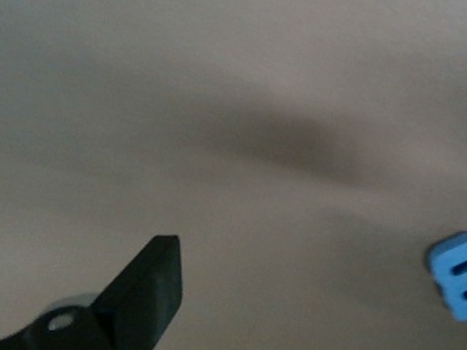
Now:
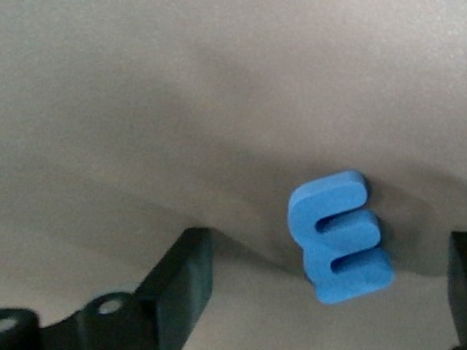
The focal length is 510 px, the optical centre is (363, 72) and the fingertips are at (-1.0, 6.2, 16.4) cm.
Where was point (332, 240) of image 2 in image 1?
[463, 279]
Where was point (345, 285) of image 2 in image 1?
out of view
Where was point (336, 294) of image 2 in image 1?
[466, 314]
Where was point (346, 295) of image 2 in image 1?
out of view
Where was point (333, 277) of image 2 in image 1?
[465, 303]
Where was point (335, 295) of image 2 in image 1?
[466, 315]
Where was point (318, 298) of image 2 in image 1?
[453, 317]
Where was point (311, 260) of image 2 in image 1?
[449, 293]
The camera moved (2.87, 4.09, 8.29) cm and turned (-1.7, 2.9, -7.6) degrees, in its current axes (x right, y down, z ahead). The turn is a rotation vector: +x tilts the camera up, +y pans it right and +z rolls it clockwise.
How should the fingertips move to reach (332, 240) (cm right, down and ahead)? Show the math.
In image 1: (463, 279)
Lens distortion: small
Without the rotation = (463, 279) rotated by (1.7, -2.9, 7.6) degrees = (409, 270)
Shift in x = 409 - 332 = 77 px
Pixels from centre = 409 - 363 = 46 px
Depth = (focal length * move right - pixels from centre * move ahead) / shift = (510 * 2.87 - 46 * 8.29) / 77 = (1463.7 - 381.34) / 77 = 1082.36 / 77 = 14.1 cm
Right of the camera = (x - centre x) * depth / focal length = (332 - 363) * 14.1 / 510 = -0.9 cm
Down from the camera = (y - centre y) * depth / focal length = (240 - 72) * 14.1 / 510 = 4.6 cm
Offset = (right, down, depth) - fingertips = (-0.9, 4.6, 14.1) - (-1.0, 6.2, 16.4) = (0.1, -1.6, -2.3) cm
Between the fingers? maybe
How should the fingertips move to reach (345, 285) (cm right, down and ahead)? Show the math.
In image 1: out of view, so can't triangulate
Depth ≈ 14.8 cm
Right of the camera = (x - centre x) * depth / focal length = (345 - 363) * 14.8 / 510 = -0.5 cm
Down from the camera = (y - centre y) * depth / focal length = (285 - 72) * 14.8 / 510 = 6.2 cm
Offset = (right, down, depth) - fingertips = (-0.5, 6.2, 14.8) - (-1.0, 6.2, 16.4) = (0.5, 0.0, -1.6) cm
Between the fingers? yes
